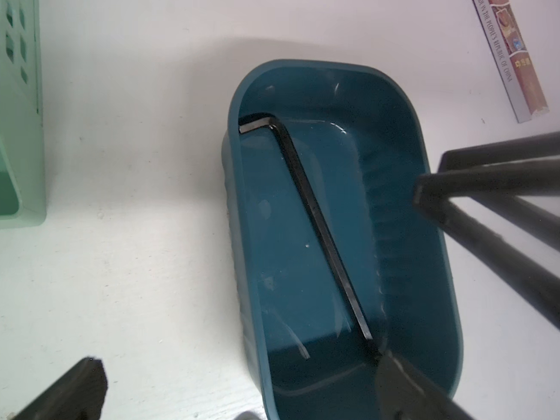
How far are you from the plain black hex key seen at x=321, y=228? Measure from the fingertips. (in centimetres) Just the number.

17.9

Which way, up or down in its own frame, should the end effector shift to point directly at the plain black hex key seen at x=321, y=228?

down

